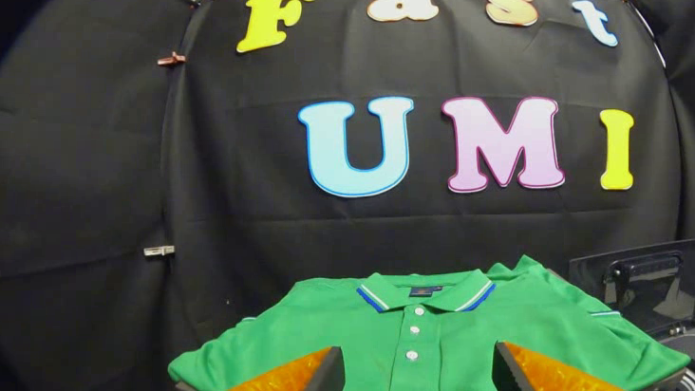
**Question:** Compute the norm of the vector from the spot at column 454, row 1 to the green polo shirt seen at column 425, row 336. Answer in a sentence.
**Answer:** The distance is about 1.089 m.

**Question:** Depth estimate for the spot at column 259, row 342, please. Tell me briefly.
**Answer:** 0.245 m, roughly.

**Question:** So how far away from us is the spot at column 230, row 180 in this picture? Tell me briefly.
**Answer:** Roughly 0.947 m.

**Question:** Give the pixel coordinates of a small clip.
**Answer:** column 158, row 251

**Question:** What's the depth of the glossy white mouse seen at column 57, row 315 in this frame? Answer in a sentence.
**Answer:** I'd need a view that shows the glossy white mouse, and this one doesn't.

